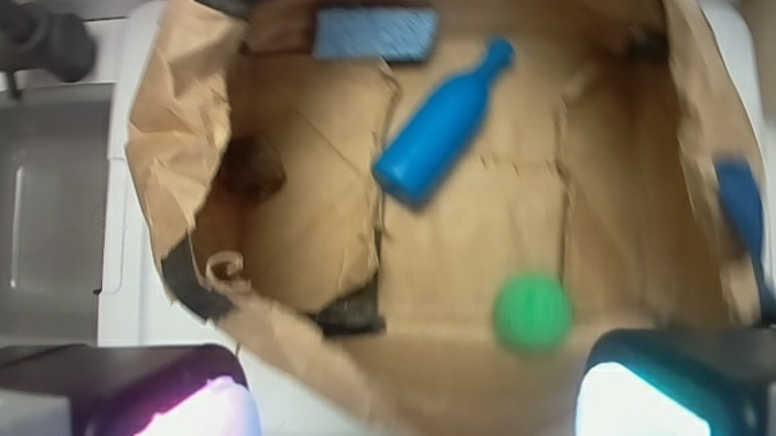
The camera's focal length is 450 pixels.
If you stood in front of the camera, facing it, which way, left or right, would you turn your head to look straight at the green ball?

left

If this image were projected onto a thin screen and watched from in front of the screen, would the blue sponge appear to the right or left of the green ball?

left

